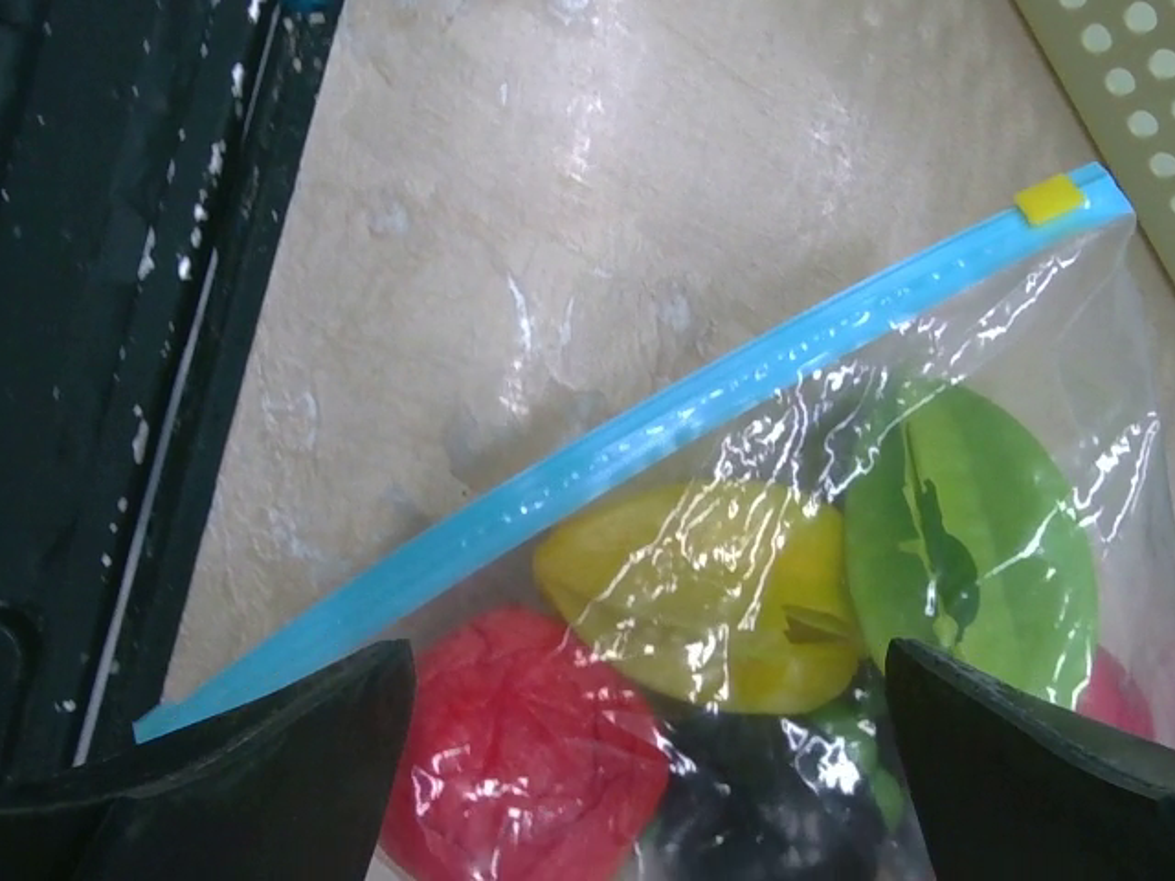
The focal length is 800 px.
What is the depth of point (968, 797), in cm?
10.6
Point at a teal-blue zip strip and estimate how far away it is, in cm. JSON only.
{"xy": [718, 393], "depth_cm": 18.0}
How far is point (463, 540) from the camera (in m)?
0.177
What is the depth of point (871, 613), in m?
0.193
